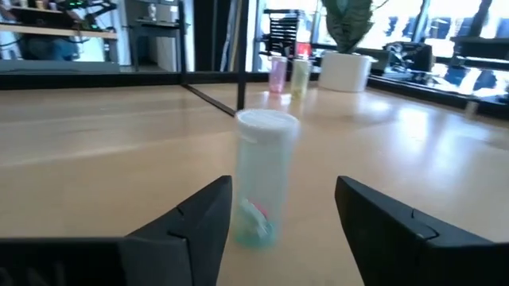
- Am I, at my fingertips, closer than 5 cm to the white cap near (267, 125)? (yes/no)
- Yes
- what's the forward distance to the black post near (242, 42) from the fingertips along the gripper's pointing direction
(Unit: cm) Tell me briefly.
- About 19.4 cm.
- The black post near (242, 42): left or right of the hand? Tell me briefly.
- From what I can see, left.
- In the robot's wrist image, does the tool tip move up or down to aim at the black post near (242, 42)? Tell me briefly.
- The gripper should go up.
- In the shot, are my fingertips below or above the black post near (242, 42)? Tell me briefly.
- In the shot, the fingertips are below the black post near (242, 42).
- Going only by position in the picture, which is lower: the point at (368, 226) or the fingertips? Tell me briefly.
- The point at (368, 226) is lower in the picture.
